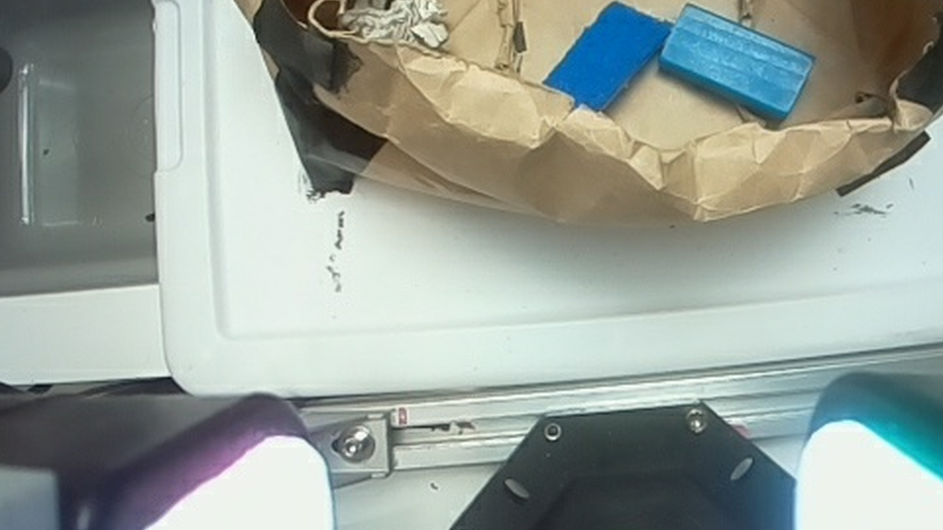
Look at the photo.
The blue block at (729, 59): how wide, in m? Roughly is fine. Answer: 0.03 meters
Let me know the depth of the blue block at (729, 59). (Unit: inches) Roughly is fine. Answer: 11 inches
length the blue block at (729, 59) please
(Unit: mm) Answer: 61 millimeters
